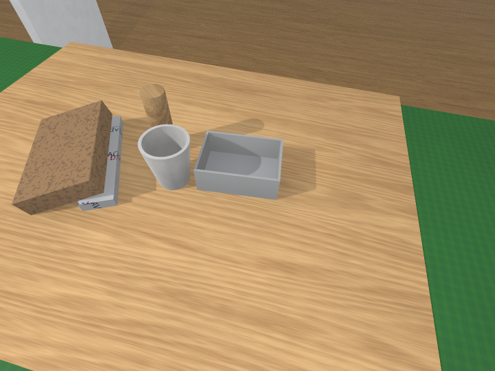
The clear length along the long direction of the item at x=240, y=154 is 76 millimeters.
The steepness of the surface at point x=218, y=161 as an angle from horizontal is 0°.
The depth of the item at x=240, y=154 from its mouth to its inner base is 28 millimeters.
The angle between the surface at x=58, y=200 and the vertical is 0°.
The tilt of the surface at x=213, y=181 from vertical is 0°.
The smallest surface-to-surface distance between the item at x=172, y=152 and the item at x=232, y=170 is 7 millimeters.
